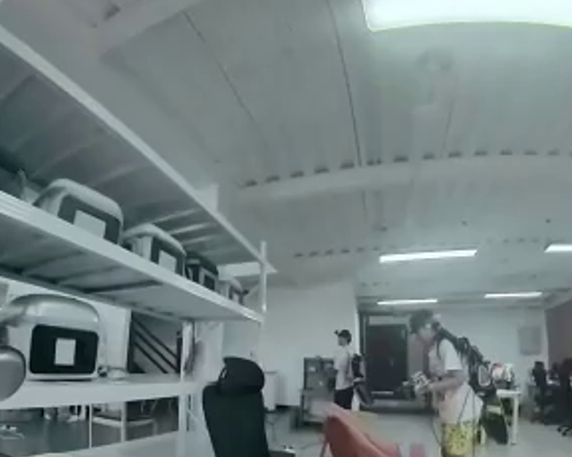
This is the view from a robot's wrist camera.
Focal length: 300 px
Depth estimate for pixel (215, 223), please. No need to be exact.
5 feet
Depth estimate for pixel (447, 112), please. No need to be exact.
7 feet
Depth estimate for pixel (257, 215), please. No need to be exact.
12 feet
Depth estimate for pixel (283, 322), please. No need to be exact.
17 feet
